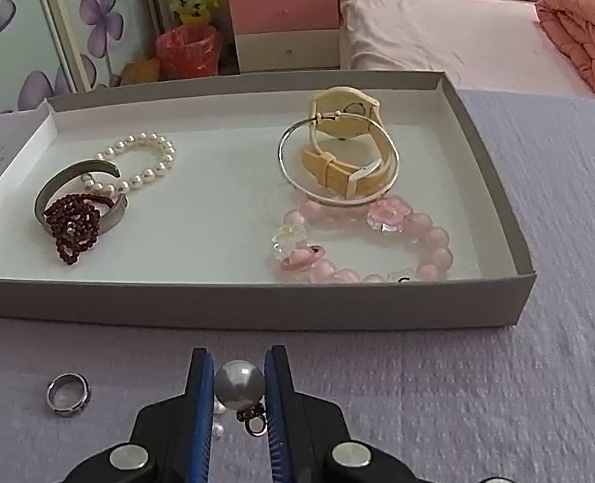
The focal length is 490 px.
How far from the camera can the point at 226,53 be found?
202.4 cm

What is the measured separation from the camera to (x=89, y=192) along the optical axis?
30.9cm

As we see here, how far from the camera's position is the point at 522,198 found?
28.3 cm

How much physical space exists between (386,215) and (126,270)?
0.476 ft

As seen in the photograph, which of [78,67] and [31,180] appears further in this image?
[78,67]

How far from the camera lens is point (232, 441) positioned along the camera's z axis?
18.5 cm

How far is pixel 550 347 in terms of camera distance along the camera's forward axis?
20.6 centimetres

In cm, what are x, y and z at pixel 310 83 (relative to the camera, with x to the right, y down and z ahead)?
(1.1, -11.8, 35.3)

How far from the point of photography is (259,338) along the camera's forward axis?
221mm

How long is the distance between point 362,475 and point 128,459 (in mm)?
40

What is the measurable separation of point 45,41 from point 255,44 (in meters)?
0.88

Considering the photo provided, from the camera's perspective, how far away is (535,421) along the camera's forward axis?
0.18 metres

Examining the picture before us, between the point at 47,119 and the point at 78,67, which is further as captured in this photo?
the point at 78,67

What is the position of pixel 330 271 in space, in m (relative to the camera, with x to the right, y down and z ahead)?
(0.016, 0.014, 0.235)

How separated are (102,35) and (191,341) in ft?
5.70

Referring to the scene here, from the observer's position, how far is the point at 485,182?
10.30 inches

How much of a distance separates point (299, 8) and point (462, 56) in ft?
2.83

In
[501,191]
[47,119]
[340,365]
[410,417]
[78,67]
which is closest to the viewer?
[410,417]

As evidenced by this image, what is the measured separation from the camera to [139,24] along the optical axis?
75.82 inches

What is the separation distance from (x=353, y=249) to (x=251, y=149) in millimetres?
121

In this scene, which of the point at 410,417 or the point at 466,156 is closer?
the point at 410,417

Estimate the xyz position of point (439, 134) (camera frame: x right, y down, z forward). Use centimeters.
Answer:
(10.2, -7.5, 33.1)

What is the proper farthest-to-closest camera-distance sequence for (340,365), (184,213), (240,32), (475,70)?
(240,32), (475,70), (184,213), (340,365)
